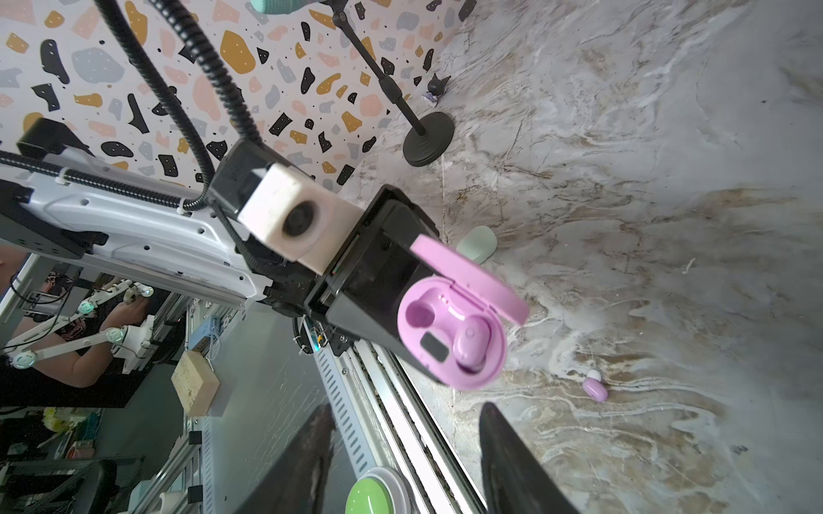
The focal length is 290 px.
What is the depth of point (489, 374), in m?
0.13
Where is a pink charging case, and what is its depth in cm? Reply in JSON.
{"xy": [450, 339], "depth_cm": 13.8}
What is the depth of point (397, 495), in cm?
34.5
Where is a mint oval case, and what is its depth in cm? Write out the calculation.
Location: (476, 243)
Opposite edges: (467, 233), (490, 255)
Size in pixels = √((490 − 467)² + (255 − 233)²) = 32 px
Actual size ≈ 4.5 cm
Depth = focal length × actual size / size in pixels = 290 × 4.5 / 32 = 40.8 cm
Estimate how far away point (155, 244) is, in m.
0.33
